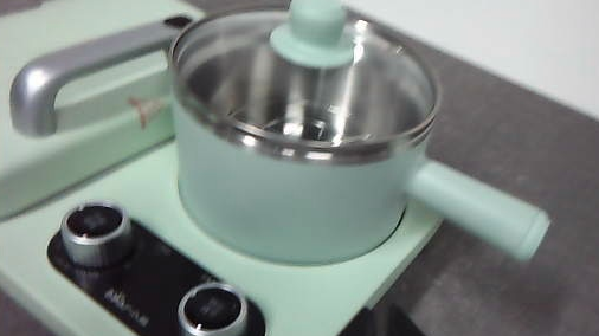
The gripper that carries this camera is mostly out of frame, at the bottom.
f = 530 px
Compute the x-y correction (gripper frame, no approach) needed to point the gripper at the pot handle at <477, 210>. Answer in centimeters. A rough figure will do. 6 centimeters to the right, 4 centimeters down.
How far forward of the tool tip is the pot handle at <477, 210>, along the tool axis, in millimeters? 171 millimeters.
